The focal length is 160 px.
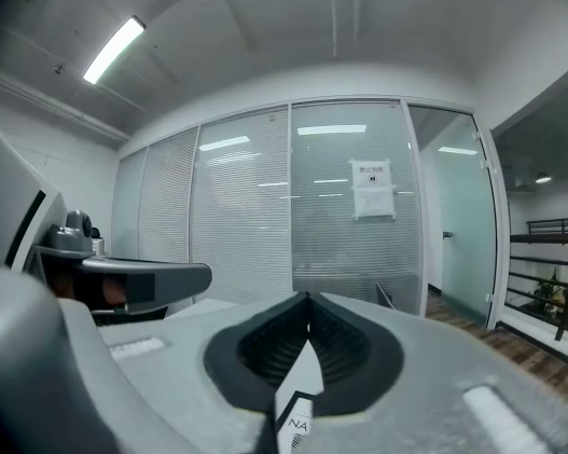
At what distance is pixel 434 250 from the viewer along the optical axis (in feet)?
6.498

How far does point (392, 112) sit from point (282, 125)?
1128 mm

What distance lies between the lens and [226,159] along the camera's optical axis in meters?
1.622

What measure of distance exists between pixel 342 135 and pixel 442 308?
2.760 meters

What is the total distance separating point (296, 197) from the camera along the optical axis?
1416 millimetres

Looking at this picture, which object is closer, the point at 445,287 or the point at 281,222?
the point at 281,222

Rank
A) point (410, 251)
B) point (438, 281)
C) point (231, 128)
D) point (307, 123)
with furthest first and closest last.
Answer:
point (438, 281) → point (231, 128) → point (307, 123) → point (410, 251)

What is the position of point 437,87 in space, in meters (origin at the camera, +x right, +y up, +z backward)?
(1.718, 1.582, -0.988)

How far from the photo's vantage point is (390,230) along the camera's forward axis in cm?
119.9

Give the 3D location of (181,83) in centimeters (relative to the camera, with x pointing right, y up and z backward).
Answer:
(-178.0, 228.5, -192.3)

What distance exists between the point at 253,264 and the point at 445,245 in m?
2.694

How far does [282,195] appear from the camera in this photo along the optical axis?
1.450 meters

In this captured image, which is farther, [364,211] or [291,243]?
[291,243]

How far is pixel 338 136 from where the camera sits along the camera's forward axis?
131.4cm

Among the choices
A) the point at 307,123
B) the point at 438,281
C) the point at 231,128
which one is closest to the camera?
the point at 307,123

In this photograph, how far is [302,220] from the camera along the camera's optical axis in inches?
55.19

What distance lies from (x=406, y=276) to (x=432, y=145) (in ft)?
4.425

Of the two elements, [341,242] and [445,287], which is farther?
[445,287]

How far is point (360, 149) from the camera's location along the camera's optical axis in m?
1.262

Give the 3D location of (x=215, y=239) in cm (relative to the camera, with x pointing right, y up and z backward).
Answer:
(-70.4, -13.7, -163.6)

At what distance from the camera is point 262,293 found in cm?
149.1

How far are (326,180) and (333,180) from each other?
0.066 metres

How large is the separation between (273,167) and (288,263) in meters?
0.891
